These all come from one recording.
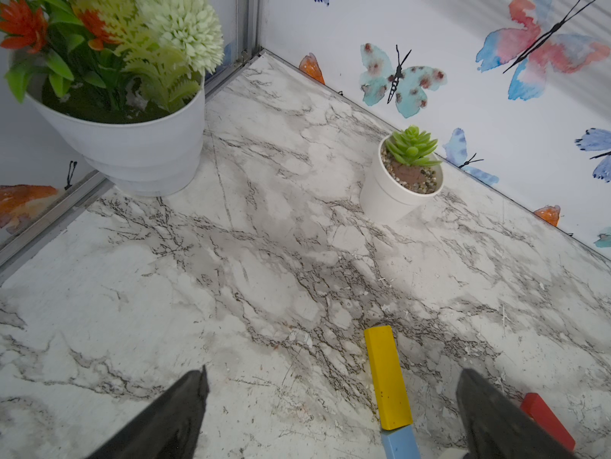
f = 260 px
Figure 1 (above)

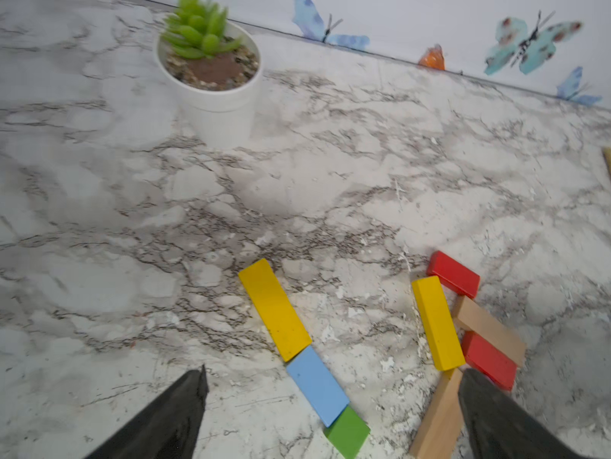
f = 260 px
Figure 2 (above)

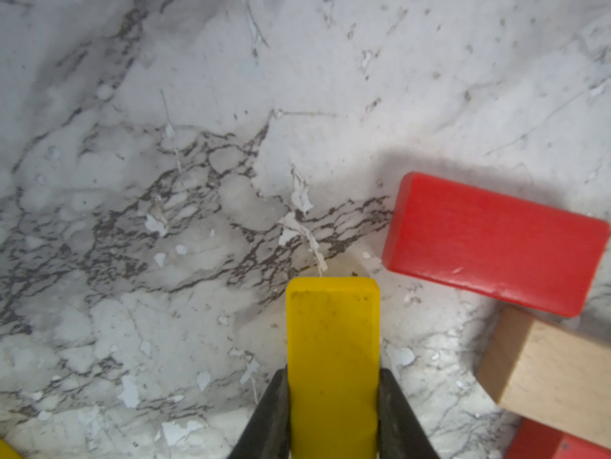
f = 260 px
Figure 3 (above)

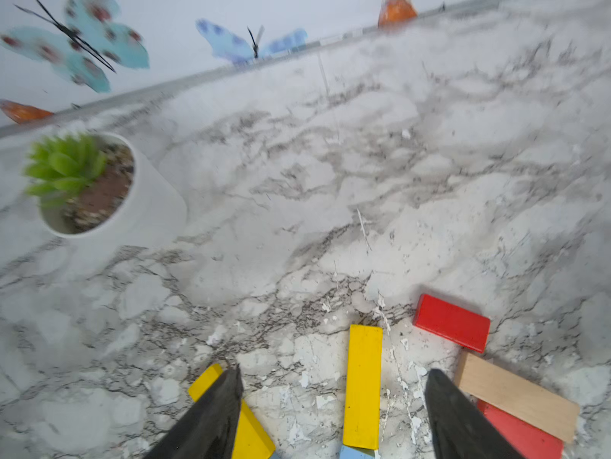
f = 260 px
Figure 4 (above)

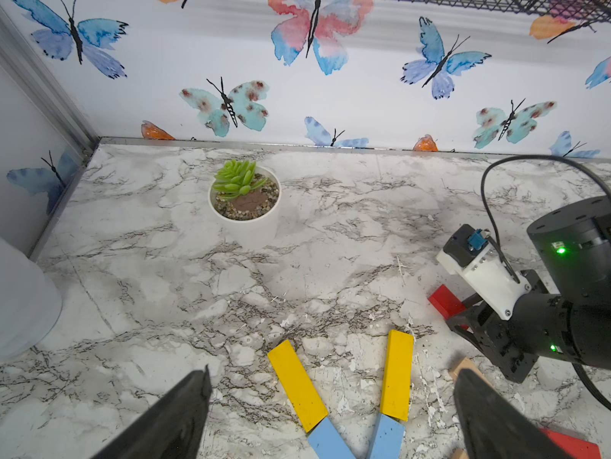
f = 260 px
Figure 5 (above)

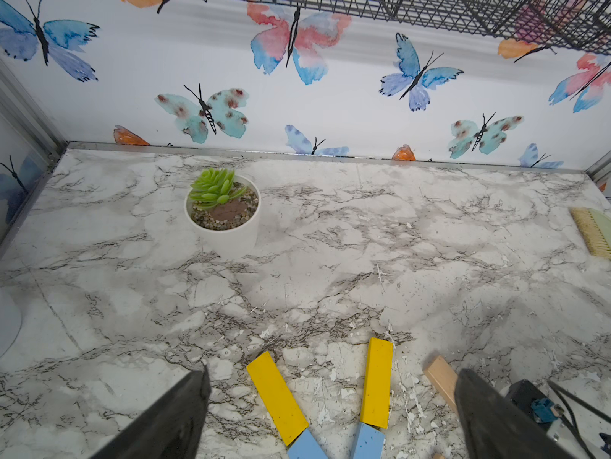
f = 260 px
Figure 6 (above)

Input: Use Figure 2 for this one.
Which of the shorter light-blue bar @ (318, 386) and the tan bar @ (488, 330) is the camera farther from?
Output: the tan bar
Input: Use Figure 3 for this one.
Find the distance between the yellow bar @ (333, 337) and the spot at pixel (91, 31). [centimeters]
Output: 13 cm
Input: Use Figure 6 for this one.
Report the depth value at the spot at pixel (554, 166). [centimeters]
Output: 60 cm
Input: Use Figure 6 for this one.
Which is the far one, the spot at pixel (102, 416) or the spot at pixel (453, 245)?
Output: the spot at pixel (453, 245)
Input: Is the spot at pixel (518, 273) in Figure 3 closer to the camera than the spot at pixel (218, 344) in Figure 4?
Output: yes
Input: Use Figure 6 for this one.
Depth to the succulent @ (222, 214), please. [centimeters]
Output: 33 cm
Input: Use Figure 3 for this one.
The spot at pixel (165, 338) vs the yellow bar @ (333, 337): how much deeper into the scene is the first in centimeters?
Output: 3 cm
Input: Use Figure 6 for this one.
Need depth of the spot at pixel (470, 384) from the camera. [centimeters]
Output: 8 cm
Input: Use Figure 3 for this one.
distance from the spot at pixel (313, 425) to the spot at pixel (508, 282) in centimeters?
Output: 7 cm
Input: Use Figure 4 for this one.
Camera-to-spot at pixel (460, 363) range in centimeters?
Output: 22 cm
